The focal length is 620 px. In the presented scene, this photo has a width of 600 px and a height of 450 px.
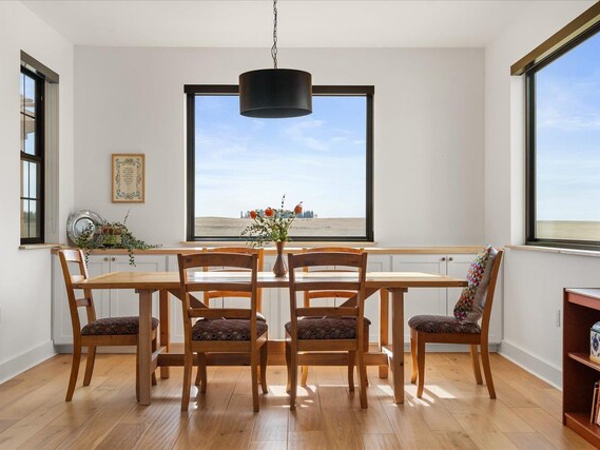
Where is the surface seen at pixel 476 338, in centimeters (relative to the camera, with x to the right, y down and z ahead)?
(112, 72, 394)

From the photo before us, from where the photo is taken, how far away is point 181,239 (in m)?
5.79

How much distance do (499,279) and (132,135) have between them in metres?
3.57

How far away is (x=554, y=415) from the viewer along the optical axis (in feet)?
11.7

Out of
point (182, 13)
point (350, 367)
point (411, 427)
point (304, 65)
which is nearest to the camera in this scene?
point (411, 427)

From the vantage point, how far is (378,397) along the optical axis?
395 cm

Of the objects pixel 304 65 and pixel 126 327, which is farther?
pixel 304 65

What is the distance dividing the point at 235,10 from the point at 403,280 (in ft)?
8.32

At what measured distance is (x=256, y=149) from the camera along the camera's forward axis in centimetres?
604

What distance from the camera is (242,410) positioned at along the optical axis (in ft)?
12.0

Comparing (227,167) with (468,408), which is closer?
(468,408)

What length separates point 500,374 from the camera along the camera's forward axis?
15.1ft

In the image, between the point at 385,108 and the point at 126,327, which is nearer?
the point at 126,327

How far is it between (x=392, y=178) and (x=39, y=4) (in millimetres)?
3304

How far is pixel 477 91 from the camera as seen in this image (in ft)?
19.2

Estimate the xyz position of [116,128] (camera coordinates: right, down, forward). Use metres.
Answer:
(-1.71, -0.90, 5.78)

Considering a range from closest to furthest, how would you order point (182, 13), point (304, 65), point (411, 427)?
point (411, 427)
point (182, 13)
point (304, 65)

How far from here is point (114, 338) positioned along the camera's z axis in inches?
150

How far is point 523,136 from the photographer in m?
5.09

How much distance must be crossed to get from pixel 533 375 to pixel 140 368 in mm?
2800

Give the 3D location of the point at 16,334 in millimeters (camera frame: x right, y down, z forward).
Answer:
(-2105, 814, 4600)

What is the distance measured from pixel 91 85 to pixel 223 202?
1.63m

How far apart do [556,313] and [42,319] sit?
13.0 feet
